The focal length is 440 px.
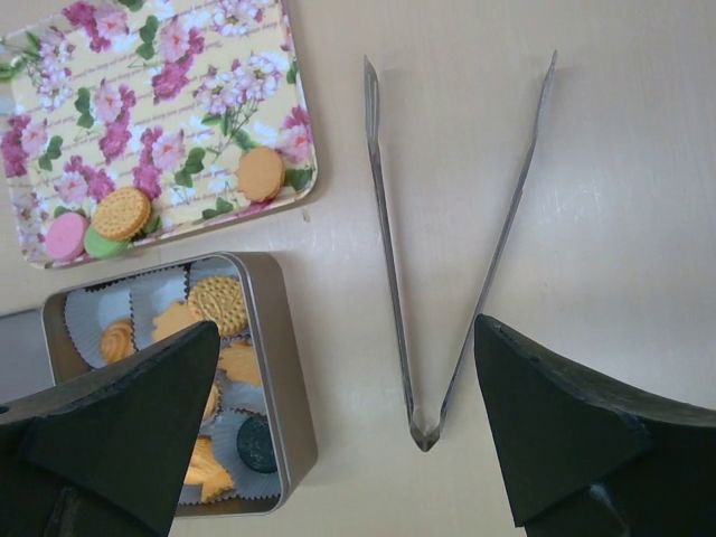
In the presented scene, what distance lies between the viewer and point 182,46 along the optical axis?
36.1 centimetres

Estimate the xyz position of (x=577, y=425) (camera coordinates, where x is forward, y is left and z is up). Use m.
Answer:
(0.078, -0.039, -0.027)

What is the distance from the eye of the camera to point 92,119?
386 millimetres

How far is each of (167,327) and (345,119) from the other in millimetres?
218

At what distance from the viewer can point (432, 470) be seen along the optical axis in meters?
0.324

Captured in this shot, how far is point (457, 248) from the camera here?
314mm

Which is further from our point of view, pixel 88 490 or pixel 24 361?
pixel 24 361

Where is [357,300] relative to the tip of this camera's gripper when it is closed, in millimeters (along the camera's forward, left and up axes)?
(185, -3, -2)

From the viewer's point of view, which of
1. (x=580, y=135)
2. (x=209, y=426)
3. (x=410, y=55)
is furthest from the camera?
(x=209, y=426)

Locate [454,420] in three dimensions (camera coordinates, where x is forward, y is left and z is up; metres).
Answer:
(0.319, -0.069, -0.107)

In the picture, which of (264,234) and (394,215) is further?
(264,234)

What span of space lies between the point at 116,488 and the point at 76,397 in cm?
2.1

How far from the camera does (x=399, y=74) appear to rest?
0.320 m

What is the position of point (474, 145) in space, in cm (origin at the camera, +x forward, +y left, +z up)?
(30.8, -8.0, 8.8)

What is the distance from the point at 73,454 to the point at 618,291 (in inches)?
12.04

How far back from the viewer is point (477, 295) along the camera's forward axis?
0.311 m

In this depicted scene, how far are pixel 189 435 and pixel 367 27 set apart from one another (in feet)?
1.012

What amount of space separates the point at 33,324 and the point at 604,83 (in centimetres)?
52.0

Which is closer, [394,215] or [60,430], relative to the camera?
[60,430]

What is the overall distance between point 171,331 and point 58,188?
0.181 meters

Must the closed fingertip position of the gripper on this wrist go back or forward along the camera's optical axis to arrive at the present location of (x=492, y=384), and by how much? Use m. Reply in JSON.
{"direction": "back", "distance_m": 0.021}

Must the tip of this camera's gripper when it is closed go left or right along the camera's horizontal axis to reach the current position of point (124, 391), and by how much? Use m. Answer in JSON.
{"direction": "left", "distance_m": 0.043}

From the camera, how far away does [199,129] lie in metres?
0.360

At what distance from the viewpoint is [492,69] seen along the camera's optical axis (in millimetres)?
303

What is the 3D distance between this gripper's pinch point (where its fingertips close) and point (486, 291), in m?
0.184

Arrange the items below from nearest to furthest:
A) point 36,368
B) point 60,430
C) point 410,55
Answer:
point 60,430 → point 410,55 → point 36,368

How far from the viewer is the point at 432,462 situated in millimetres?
323
